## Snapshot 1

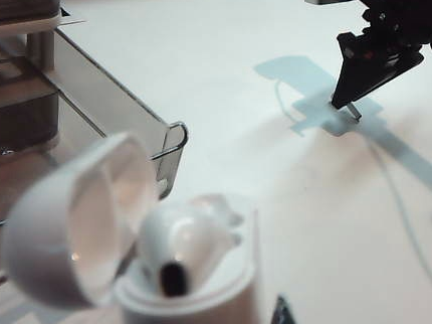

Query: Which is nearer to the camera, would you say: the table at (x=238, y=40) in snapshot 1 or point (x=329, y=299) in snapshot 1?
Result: point (x=329, y=299) in snapshot 1
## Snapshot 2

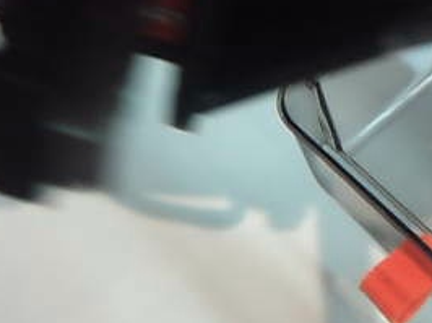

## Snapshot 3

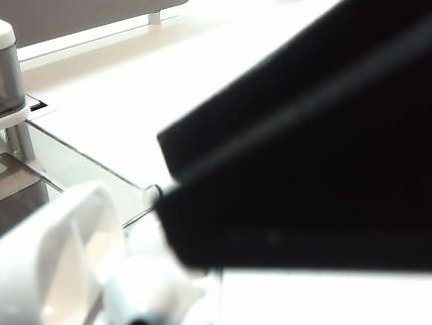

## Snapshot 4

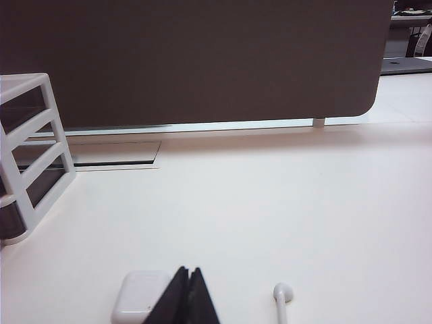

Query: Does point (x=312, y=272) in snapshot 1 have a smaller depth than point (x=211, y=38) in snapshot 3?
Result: yep
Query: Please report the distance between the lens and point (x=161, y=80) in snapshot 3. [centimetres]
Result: approximately 60.6 cm
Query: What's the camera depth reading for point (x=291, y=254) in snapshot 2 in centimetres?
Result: approximately 29.8 cm
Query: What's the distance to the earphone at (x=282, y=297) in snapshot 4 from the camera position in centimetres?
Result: approximately 27.0 cm
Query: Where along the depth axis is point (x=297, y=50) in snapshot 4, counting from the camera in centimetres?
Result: approximately 54.2 cm
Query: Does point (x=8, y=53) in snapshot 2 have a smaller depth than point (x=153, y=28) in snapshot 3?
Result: yep
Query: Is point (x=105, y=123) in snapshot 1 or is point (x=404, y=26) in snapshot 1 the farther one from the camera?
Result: point (x=404, y=26) in snapshot 1
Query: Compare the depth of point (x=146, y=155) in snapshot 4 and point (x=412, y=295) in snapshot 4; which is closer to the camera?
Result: point (x=412, y=295) in snapshot 4
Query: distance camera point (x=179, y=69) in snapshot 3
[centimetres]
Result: approximately 64.1 cm
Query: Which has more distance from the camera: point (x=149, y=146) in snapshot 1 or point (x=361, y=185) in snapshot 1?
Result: point (x=361, y=185) in snapshot 1
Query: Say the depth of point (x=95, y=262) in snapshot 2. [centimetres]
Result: approximately 32.4 cm
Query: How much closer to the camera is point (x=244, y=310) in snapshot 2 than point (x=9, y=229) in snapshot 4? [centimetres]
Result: 5.2 cm
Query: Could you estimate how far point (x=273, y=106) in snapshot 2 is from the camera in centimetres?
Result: approximately 33.8 cm
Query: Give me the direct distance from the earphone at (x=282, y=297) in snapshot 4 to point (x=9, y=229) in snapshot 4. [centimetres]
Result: approximately 30.4 cm
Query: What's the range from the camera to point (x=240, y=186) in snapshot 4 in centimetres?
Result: approximately 44.2 cm
